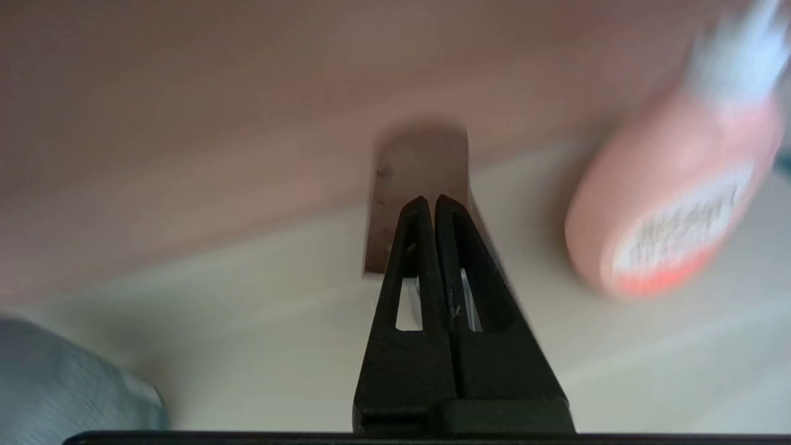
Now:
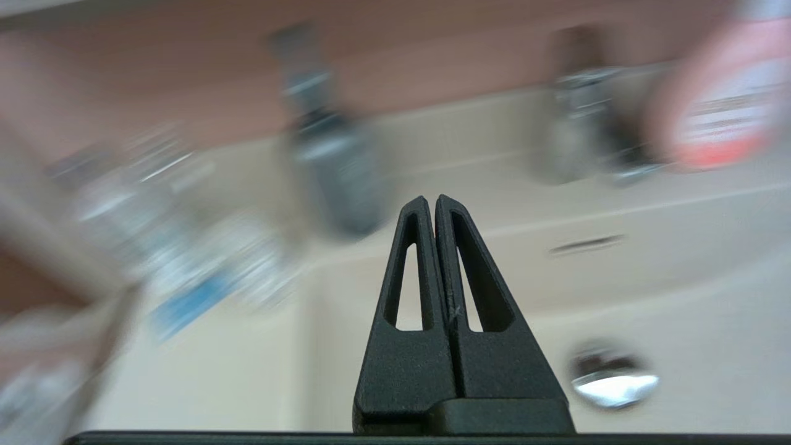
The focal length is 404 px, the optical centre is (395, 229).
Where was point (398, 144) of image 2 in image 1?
[196, 320]
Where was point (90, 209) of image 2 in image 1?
out of view
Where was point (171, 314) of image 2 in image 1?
out of view
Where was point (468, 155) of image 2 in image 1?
[316, 309]
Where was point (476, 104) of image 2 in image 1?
[301, 249]
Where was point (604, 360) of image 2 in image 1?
out of view
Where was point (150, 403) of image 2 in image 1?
out of view
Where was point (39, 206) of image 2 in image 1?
out of view
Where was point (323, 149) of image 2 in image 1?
out of view
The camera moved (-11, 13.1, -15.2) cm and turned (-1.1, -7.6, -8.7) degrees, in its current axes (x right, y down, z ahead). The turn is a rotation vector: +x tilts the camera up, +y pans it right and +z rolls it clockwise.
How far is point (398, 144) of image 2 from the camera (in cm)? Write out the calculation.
Same point in image 1: (196, 320)
Lens distortion: small
Corrected for the turn = (196, 320) rotated by (1.1, 7.6, 8.7) degrees = (249, 282)
Disparity in x = 249 - 398 = -149 px
Pixels from centre = 249 - 395 = -146 px
Depth = (focal length × move right - pixels from centre × move ahead) / disparity = (404 × (-11) - (-146) × (-15.2)) / (-149) = (-4444 - 2219.2) / (-149) = -6663.2 / (-149) = 44.7 cm
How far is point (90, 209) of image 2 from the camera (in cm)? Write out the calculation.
Same point in image 1: out of view, so can't triangulate
Depth by eye ≈ 37.2 cm
